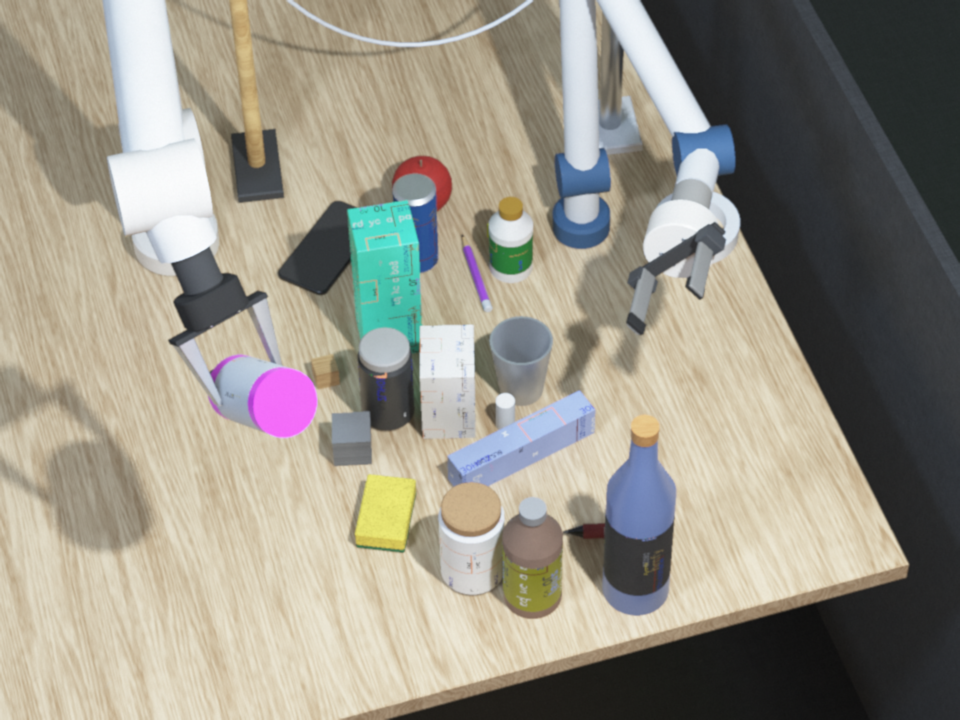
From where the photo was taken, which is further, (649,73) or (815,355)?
(815,355)

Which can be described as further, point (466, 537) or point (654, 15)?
point (654, 15)

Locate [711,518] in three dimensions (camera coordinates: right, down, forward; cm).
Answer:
(26.9, 18.4, 300.5)

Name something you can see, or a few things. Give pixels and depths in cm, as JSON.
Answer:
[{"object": "cube", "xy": [325, 371], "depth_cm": 311.7}, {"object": "pencil", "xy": [476, 276], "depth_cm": 323.2}]

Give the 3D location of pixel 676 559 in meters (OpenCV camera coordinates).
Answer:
(0.225, 0.229, 2.969)

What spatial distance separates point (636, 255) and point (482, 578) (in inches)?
21.66

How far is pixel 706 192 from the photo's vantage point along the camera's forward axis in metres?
2.87

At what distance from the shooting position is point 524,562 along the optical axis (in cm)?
283.6

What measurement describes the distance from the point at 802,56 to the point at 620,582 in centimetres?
77.3

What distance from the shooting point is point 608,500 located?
2795mm

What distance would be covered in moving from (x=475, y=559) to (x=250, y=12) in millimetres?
1018

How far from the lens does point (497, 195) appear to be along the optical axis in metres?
3.33

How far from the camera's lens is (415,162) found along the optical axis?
128.90 inches

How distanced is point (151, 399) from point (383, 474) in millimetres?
306

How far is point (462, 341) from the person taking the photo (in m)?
3.03

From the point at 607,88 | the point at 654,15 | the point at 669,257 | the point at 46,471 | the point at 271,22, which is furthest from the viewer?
the point at 654,15

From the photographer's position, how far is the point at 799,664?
3722mm

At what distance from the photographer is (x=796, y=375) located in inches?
123.54
